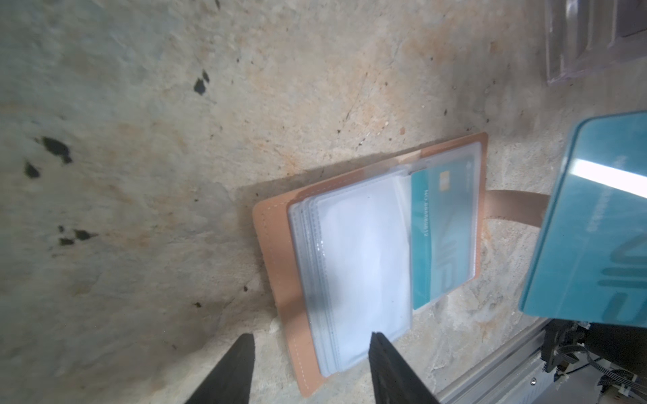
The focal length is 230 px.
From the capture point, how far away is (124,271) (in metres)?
0.083

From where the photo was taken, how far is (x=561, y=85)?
0.202 metres

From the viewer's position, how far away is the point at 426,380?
0.198 m

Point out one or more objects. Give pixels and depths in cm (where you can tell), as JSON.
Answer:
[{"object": "tan card holder", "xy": [273, 251], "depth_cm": 10.8}, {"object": "clear acrylic stand", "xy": [595, 34]}]

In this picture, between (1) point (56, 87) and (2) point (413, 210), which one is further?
(2) point (413, 210)

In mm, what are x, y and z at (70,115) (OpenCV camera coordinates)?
(-74, -29, 69)

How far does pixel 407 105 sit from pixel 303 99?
2.55 inches

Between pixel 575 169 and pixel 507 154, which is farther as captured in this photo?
pixel 507 154

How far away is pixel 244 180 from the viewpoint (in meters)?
0.096

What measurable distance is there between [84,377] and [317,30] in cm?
15.8

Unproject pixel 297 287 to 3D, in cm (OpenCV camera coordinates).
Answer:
(-0.8, 3.5, 11.7)

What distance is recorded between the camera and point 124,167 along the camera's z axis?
77mm

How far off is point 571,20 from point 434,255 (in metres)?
0.222

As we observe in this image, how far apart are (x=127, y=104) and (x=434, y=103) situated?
5.94 inches

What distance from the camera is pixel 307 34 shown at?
95 millimetres

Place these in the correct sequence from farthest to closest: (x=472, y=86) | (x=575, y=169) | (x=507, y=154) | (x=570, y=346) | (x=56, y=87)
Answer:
(x=570, y=346) > (x=507, y=154) > (x=472, y=86) > (x=575, y=169) > (x=56, y=87)

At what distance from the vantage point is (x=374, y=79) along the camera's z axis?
0.375 ft

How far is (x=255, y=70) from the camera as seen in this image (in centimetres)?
8.9
